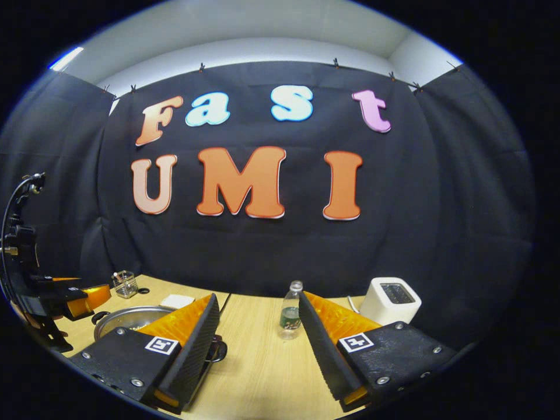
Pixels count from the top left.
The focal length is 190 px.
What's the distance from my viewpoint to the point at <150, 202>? 747 mm
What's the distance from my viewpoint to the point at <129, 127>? 739 mm
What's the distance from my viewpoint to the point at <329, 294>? 744 mm
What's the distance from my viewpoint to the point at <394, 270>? 733 mm
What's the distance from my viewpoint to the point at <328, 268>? 741 mm
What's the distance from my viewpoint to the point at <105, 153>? 720 mm
